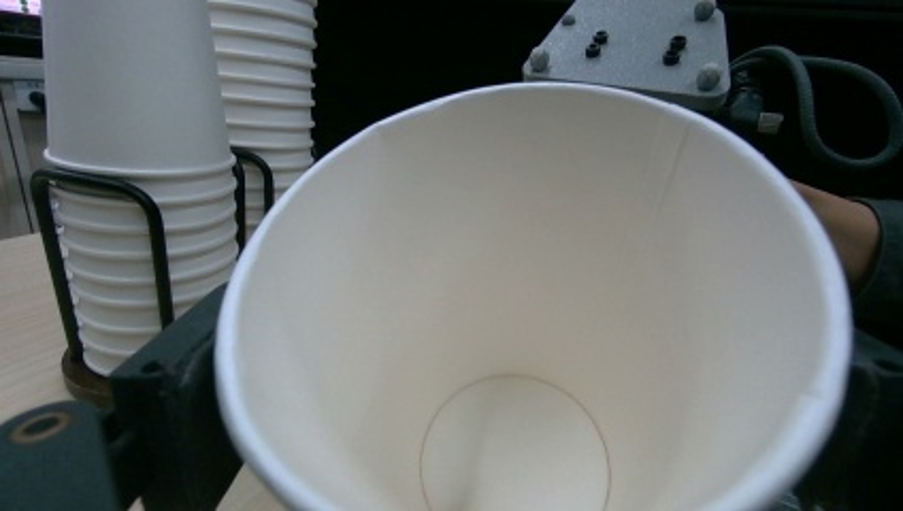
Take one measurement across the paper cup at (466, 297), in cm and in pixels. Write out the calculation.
Physical size ≈ 8.8 cm
Opposite edges: (226, 297), (846, 297)
Apparent size = 846 − 226 = 620 px
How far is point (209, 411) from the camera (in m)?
0.070
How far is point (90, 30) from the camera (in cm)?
20.3
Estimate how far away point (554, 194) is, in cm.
10.9
